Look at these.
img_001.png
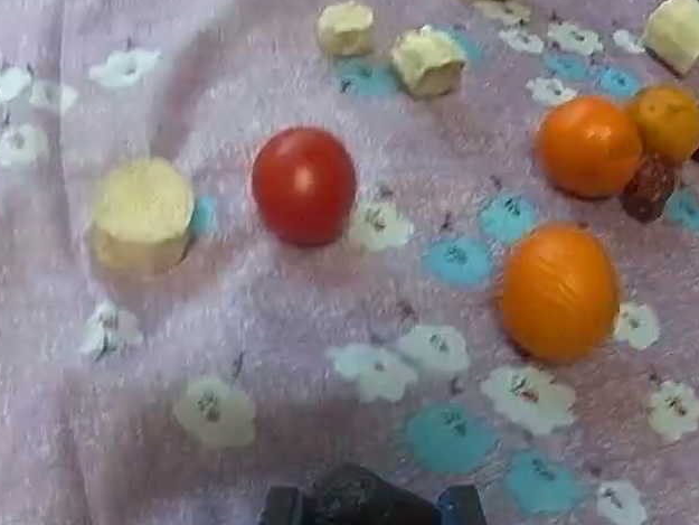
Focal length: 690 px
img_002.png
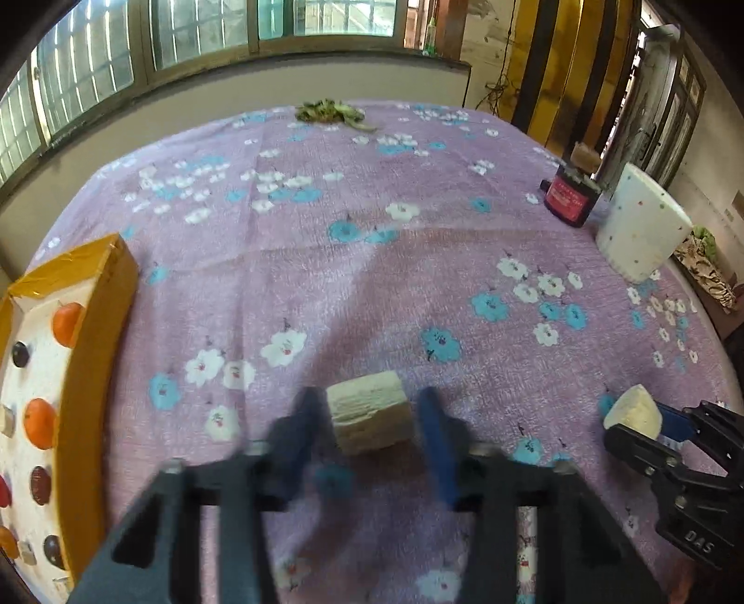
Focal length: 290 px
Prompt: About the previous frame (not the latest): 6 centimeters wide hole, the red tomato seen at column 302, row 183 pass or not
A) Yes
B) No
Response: A) Yes

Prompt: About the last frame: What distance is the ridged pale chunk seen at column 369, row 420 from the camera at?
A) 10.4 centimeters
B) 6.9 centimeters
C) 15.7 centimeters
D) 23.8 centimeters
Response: A) 10.4 centimeters

